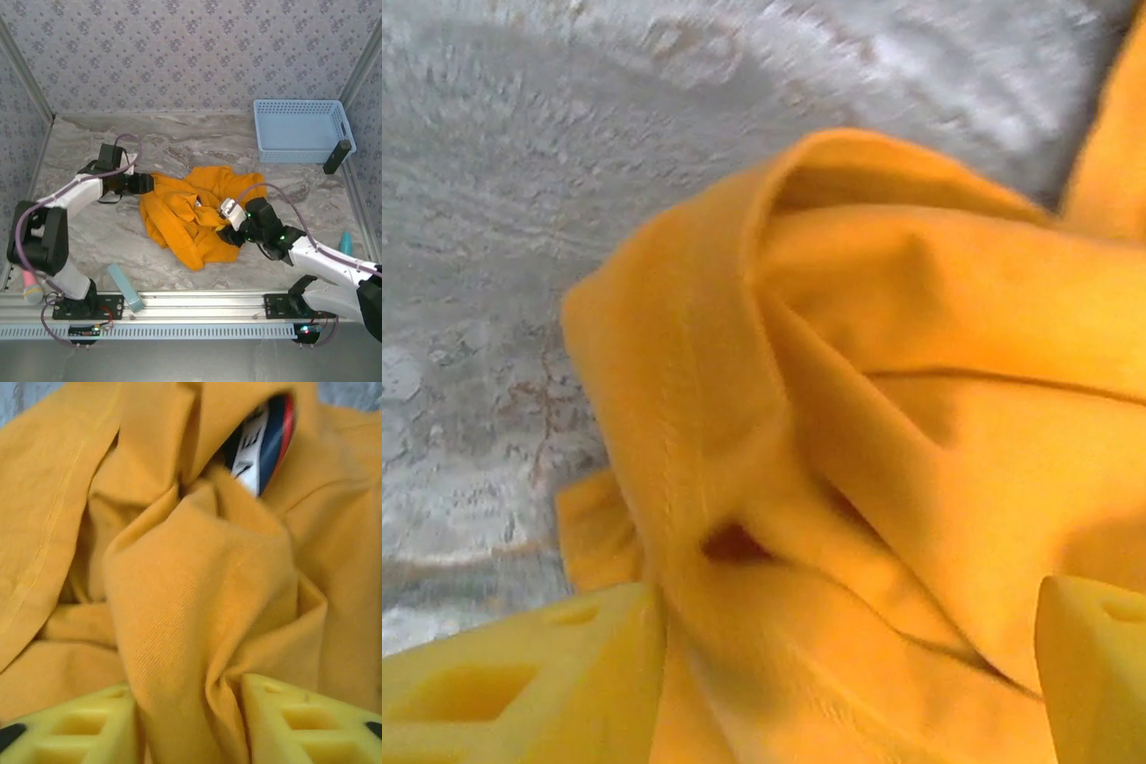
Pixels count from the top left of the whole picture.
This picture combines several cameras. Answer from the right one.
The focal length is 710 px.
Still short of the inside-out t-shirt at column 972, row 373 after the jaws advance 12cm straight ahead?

no

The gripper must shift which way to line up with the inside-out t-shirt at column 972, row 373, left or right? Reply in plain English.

To bring the tool in line with the inside-out t-shirt at column 972, row 373, nudge it right.

